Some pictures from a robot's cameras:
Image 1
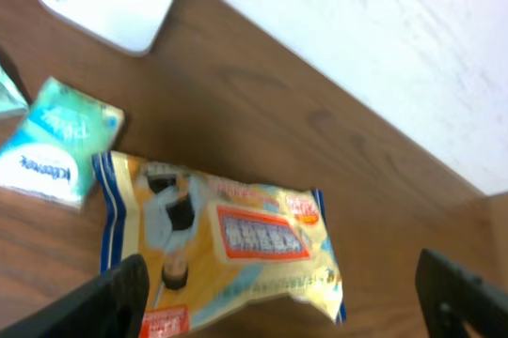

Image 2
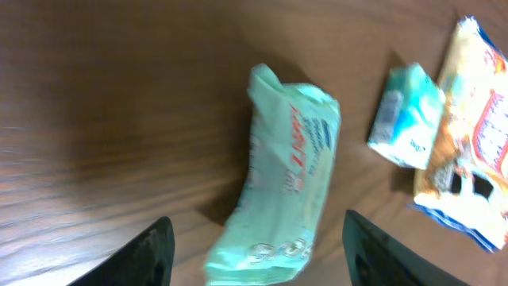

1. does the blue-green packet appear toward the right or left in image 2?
right
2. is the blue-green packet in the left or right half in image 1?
left
